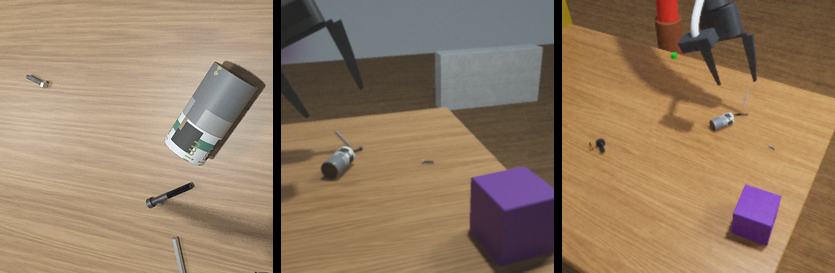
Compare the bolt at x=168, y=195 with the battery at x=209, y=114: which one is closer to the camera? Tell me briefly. It's the battery.
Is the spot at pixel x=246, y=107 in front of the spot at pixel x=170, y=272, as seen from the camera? Yes.
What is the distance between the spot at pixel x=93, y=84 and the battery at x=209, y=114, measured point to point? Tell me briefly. Roughly 9 cm in a straight line.
